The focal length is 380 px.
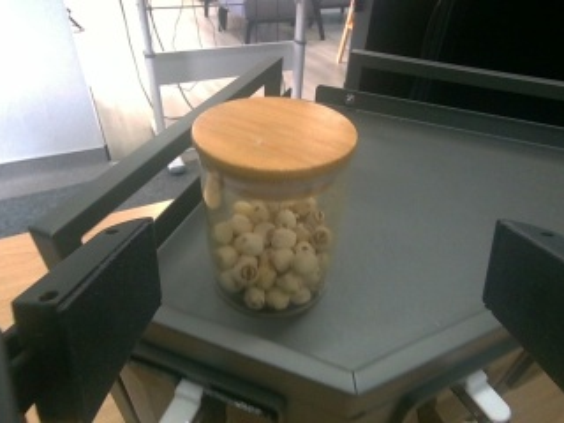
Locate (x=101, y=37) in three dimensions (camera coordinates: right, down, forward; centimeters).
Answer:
(-141.5, -136.1, 300.7)

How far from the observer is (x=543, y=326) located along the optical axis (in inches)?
3.03

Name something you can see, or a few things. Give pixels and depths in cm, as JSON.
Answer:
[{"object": "dark grey railed tray", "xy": [445, 238], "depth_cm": 23.2}]

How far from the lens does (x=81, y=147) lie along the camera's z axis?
1.691 metres

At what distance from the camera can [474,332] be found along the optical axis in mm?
156

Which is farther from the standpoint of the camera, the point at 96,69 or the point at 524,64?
the point at 96,69

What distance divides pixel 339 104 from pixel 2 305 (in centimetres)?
35.4

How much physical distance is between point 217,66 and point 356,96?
1546mm

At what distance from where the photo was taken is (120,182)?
0.168 m

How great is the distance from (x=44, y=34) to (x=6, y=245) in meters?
1.358

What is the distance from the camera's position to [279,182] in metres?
0.132

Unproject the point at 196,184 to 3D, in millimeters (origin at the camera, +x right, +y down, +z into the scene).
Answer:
(-54, -17, 241)

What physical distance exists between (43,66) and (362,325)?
5.552 feet

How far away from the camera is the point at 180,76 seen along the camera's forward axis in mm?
1743

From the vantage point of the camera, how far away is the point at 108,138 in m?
1.826

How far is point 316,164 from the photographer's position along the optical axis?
0.132m

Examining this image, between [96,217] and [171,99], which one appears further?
[171,99]

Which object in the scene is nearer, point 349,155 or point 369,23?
point 349,155
